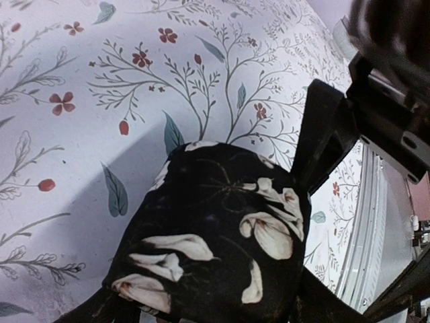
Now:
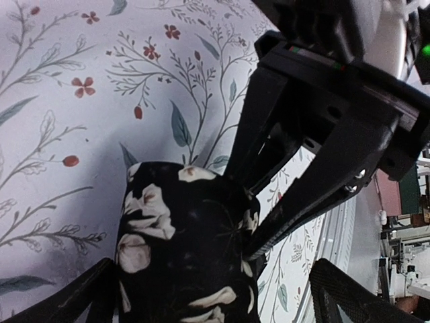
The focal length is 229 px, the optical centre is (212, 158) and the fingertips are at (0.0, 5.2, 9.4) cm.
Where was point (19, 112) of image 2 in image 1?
out of view
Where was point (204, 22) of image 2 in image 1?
[206, 23]
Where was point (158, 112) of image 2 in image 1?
[148, 126]
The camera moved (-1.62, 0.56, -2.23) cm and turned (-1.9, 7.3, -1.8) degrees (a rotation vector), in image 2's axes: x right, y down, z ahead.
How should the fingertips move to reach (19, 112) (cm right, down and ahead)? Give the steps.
Match in image 1: out of view, so can't triangulate
Depth by eye: about 8.1 cm
Right of the camera: about -9.2 cm
Down from the camera: about -2.2 cm
From the fingertips = (right, down, depth) - fingertips = (-9.2, -2.2, 8.1) - (0.0, 5.2, 9.4) = (-9.2, -7.4, -1.3) cm
Between the fingers? no
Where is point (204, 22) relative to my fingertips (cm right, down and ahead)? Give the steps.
Match in image 1: (206, 23)
Lens distortion: noticeable, but triangulation still works here
Without the rotation = (206, 23) rotated by (1.9, -7.3, 1.8) degrees = (181, 10)
Shift in x = 181 - 204 = -23 px
Pixels from centre = 181 - 212 = -31 px
Depth = (focal length * move right - pixels from centre * move ahead) / shift = (229 * (-1.62) - (-31) * (-2.23)) / (-23) = (-370.98 - 69.13) / (-23) = -440.11 / (-23) = 19.1 cm
Right of the camera: about -0.8 cm
Down from the camera: about -12.8 cm
From the fingertips = (right, down, depth) - fingertips = (-0.8, -12.8, 19.1) - (0.0, 5.2, 9.4) = (-0.8, -18.0, 9.7) cm
Between the fingers? no
